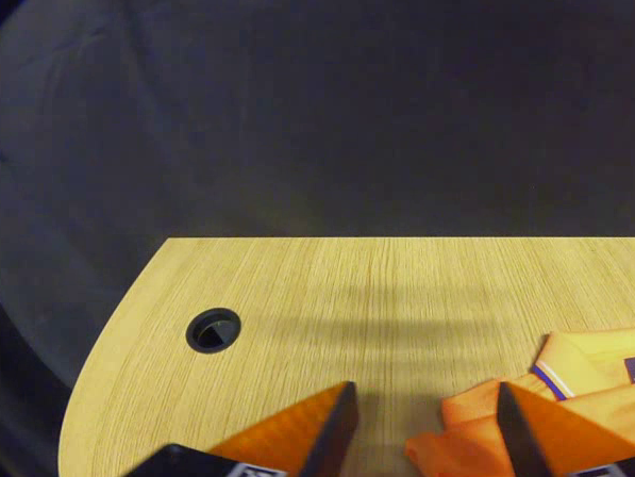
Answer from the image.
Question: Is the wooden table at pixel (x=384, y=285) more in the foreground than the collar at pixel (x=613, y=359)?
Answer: No.

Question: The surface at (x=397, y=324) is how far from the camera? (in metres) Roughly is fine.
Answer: 0.26m.

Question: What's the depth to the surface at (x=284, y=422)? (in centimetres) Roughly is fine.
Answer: 11cm.

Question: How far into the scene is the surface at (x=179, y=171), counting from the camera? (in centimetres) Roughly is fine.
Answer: 34cm.

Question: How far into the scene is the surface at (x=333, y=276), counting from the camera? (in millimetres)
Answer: 316mm.

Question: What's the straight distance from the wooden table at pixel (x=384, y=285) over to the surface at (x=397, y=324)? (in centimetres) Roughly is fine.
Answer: 5cm.

